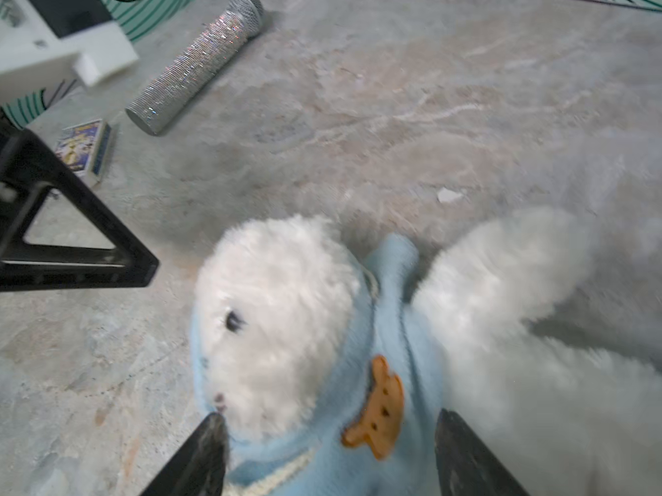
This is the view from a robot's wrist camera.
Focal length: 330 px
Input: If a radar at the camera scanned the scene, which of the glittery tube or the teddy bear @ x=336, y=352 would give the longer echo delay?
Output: the glittery tube
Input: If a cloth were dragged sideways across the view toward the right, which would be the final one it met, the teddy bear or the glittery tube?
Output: the teddy bear
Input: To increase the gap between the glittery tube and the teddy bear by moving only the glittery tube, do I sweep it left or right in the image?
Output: left
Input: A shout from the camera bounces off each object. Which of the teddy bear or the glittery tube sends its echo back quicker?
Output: the teddy bear
